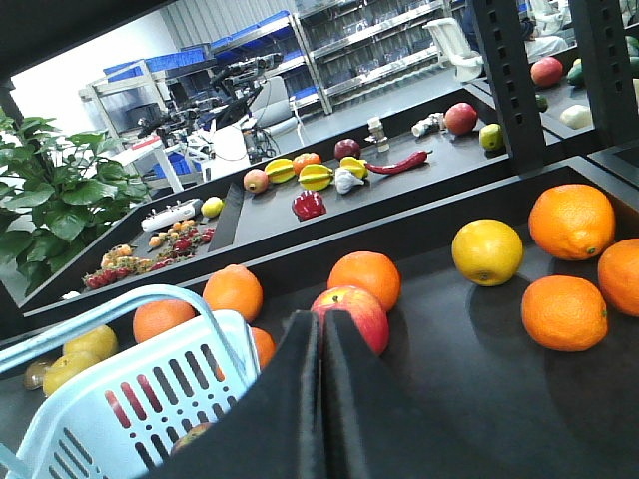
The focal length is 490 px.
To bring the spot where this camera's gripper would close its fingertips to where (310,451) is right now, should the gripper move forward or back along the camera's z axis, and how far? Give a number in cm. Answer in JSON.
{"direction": "back", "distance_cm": 5.7}

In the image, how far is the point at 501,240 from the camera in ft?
1.977

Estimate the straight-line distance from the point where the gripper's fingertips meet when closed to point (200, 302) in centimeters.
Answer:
23.5

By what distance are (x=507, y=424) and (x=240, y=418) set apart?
17.12 inches

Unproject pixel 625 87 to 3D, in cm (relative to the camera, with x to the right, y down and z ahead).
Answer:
(43.3, -19.2, 69.9)

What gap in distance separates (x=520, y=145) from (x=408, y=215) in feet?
0.652

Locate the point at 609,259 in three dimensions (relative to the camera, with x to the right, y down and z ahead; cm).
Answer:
(28.8, 3.6, 49.1)

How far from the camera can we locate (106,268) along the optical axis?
4.357 ft

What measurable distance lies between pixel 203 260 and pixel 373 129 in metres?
0.693

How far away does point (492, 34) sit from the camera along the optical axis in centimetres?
69.9

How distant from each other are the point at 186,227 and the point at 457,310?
1.001m

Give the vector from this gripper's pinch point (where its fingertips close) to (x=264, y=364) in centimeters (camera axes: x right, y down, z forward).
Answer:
(-6.4, 14.0, 47.4)

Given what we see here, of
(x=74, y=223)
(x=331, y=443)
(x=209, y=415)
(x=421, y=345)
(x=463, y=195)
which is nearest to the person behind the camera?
(x=331, y=443)

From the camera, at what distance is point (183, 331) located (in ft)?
1.607

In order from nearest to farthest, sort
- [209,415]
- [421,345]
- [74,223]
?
[209,415] → [421,345] → [74,223]

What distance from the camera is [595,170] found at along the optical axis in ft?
2.229

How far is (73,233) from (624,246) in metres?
2.178

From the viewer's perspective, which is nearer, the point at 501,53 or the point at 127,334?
the point at 501,53

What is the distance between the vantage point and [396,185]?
1.137 metres

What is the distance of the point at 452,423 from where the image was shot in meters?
0.462

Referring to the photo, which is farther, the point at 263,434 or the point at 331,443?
the point at 331,443

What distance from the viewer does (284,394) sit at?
80 mm

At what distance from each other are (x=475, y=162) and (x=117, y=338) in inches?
31.55

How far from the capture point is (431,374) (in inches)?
20.96

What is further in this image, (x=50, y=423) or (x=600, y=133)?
(x=600, y=133)

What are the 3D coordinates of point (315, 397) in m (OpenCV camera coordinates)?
(0.000, 0.031, 0.087)

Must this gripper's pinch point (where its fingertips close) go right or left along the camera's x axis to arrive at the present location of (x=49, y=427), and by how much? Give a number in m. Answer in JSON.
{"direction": "left", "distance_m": 0.234}
